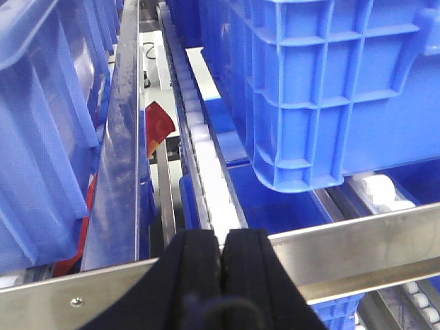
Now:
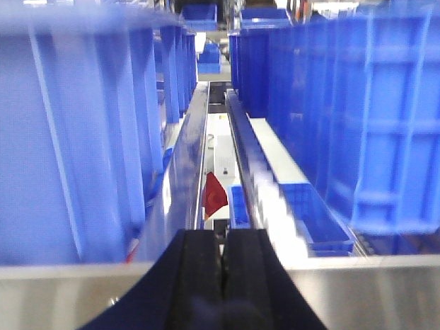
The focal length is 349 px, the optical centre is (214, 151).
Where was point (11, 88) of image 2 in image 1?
out of view
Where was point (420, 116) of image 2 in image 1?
[328, 91]
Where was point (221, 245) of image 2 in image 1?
on the gripper
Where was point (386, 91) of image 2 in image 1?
[297, 71]
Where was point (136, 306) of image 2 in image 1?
on the gripper
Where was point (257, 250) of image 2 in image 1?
on the gripper
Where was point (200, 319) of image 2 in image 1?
on the gripper
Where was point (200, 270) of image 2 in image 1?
on the gripper
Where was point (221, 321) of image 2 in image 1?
on the gripper
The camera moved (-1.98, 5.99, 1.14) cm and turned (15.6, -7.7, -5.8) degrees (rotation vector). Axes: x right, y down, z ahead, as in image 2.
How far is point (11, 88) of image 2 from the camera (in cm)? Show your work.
Same point in image 1: out of view, so can't triangulate
Depth by eye ≈ 18.7 cm
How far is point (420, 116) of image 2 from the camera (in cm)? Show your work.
Same point in image 1: (328, 91)
Lens distortion: small
Without the rotation = (328, 91) rotated by (-15.6, 7.7, 5.8) degrees = (383, 201)
Disparity in y = 201 - 116 = 85 px
Pixels from centre = 201 - 151 = 50 px
Depth = (focal length · move down - pixels from centre · move ahead) / disparity = (349 · 5.99 - 50 · 1.14) / 85 = (2090.51 - 57) / 85 = 2033.51 / 85 = 23.9 cm
